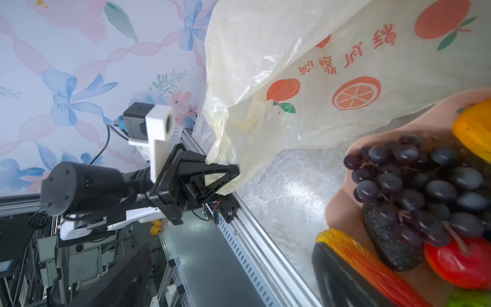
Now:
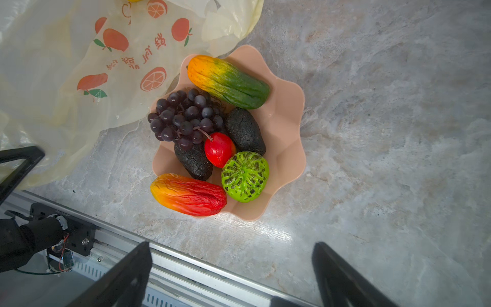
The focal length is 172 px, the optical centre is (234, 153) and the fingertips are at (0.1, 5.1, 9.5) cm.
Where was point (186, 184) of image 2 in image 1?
[377, 275]
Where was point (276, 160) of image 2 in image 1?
out of view
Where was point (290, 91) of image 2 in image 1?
out of view
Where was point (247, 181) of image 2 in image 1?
out of view
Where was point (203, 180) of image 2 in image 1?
[398, 273]
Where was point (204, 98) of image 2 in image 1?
[480, 178]
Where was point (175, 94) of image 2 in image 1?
[414, 150]
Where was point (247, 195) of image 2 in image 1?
out of view
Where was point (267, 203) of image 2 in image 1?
out of view
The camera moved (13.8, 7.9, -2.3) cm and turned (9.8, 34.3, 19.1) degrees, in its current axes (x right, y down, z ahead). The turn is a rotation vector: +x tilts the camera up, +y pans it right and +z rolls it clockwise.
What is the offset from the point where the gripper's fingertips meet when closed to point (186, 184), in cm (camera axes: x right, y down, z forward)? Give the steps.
Match in image 1: (377, 275)
Lens distortion: small
Corrected for the turn = (377, 275) rotated by (-9.8, -34.3, -19.1) degrees = (285, 249)
Disparity in x = 285 − 186 = 99 px
Pixels from centre = 285 − 234 = 51 px
Depth = (focal length × move right − pixels from centre × move ahead) / disparity = (172 × 13.8 − 51 × (-2.3)) / 99 = (2373.6 − (-117.3)) / 99 = 2490.9 / 99 = 25.2 cm
Right of the camera ≈ -7.0 cm
Down from the camera ≈ 4.2 cm
From the fingertips = (right, down, depth) − fingertips = (-7.0, 4.2, 25.2) − (0.1, 5.1, 9.5) = (-7.1, -0.9, 15.7) cm
Would closing now pinch that exact spot? no
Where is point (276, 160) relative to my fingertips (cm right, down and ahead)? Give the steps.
Match in image 1: out of view, so can't triangulate
Depth ≈ 28.4 cm
Right of the camera = (x − centre x) × depth / focal length = (276 − 234) × 28.4 / 172 = 6.9 cm
Down from the camera = (y − centre y) × depth / focal length = (160 − 153) × 28.4 / 172 = 1.2 cm
From the fingertips = (right, down, depth) − fingertips = (6.9, 1.2, 28.4) − (0.1, 5.1, 9.5) = (6.8, -3.9, 18.9) cm
Would closing now pinch that exact spot? no
